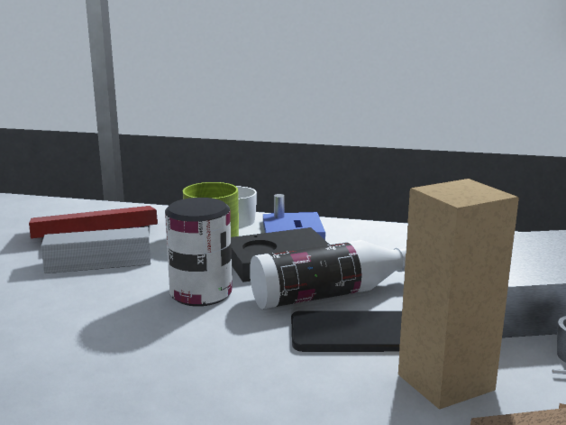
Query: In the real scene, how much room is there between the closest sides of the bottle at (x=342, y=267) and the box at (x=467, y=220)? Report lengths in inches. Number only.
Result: 6
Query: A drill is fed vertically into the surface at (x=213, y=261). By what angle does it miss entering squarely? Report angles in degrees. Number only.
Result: 90
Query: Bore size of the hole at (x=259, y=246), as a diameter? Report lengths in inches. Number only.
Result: 2
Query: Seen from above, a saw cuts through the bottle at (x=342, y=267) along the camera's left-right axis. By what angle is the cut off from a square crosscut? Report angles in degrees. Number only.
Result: 69
